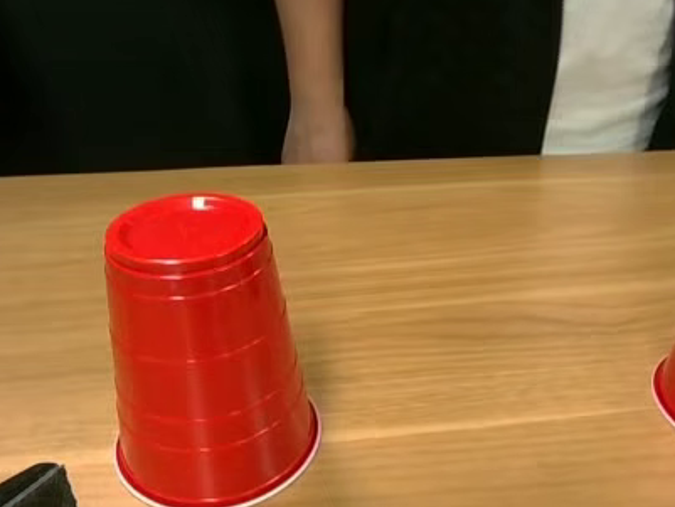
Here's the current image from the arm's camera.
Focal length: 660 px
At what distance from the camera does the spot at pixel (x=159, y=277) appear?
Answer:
24.3 cm.
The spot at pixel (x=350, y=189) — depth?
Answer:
57.3 cm.
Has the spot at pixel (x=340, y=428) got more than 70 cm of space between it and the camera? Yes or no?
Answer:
No.
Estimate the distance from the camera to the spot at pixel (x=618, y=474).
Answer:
28.7 cm.
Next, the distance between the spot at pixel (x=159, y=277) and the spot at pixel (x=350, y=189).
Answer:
34.5 cm.
